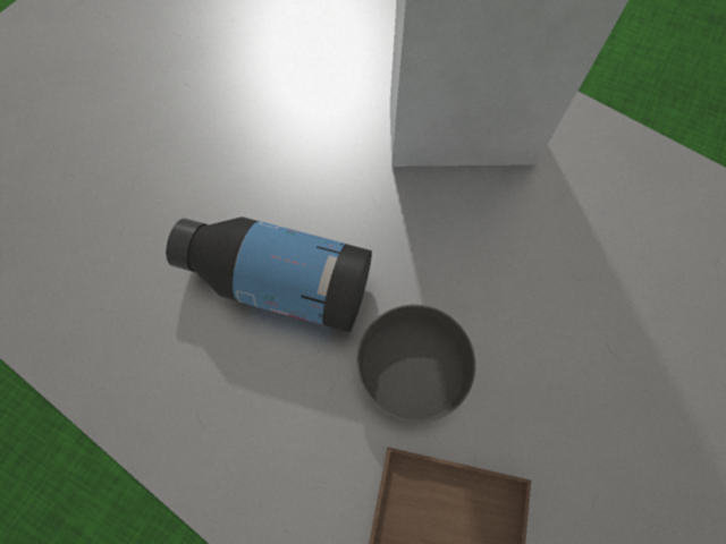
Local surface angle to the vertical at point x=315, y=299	46 deg
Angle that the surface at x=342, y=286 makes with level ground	18 deg
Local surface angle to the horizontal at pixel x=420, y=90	90 deg
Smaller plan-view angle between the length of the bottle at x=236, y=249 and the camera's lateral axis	16 deg
